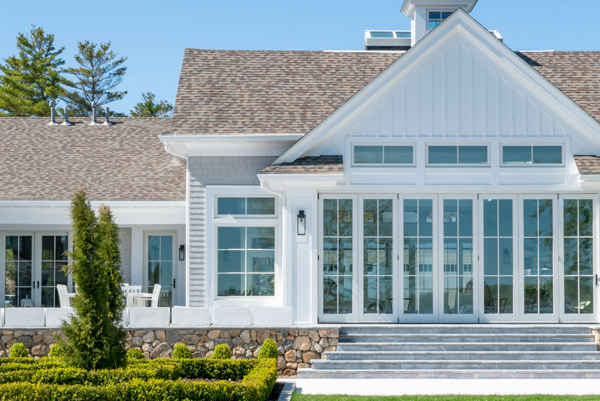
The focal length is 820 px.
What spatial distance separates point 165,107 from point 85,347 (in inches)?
1567

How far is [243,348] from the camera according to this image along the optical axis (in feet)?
47.1

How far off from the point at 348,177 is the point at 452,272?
2661mm

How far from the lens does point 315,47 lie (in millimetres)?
22099

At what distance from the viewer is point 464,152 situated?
611 inches

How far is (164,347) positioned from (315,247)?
3.22m

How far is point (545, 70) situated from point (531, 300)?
574 cm

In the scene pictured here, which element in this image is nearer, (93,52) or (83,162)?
(83,162)

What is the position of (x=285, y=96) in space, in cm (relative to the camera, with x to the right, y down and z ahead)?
(-31, -218, 1746)

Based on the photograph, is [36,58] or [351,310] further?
[36,58]

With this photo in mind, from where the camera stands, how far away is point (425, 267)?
1542cm

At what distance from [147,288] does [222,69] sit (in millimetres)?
5177

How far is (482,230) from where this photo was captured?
1537cm

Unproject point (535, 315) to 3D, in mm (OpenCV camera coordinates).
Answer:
(4430, 2155, 15288)

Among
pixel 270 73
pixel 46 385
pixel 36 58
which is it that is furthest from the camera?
pixel 36 58

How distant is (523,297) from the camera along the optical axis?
15.3m

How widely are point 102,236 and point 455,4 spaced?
12038 millimetres

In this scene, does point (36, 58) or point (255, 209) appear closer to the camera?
point (255, 209)

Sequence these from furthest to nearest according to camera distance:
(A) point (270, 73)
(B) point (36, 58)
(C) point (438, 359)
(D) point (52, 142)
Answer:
(B) point (36, 58)
(D) point (52, 142)
(A) point (270, 73)
(C) point (438, 359)

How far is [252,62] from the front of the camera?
18.8 metres

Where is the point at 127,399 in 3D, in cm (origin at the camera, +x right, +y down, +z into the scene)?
(-203, 234, 978)

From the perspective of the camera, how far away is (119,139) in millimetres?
21771

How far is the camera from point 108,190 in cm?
1870
